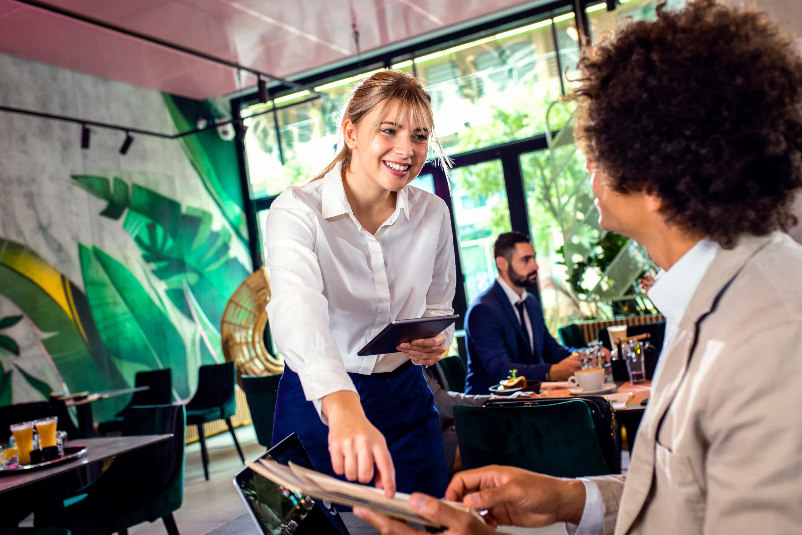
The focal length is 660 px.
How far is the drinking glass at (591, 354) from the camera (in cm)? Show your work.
Edges: (578, 357), (603, 354)
Physical span: about 11.3 cm
Apparent span = sqrt((603 - 578)^2 + (357 - 354)^2) = 25 px
Distance from the camera = focal length * physical span / apparent span = 660 * 11.3 / 25 = 298.3 cm
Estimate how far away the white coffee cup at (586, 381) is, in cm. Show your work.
Edges: (567, 381), (604, 377)
Physical span: about 15.2 cm
Apparent span = sqrt((604 - 567)^2 + (381 - 377)^2) = 37 px
Distance from the camera = focal length * physical span / apparent span = 660 * 15.2 / 37 = 271.1 cm
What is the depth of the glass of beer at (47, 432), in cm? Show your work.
Edges: (46, 417), (46, 447)
Physical span: about 12.7 cm
Apparent span = 447 - 417 = 30 px
Distance from the camera = focal length * physical span / apparent span = 660 * 12.7 / 30 = 279.4 cm
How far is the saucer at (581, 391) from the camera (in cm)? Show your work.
Edges: (568, 392), (616, 386)
Physical span: about 19.9 cm
Apparent span = sqrt((616 - 568)^2 + (392 - 386)^2) = 48 px
Distance from the camera = focal length * physical span / apparent span = 660 * 19.9 / 48 = 273.6 cm
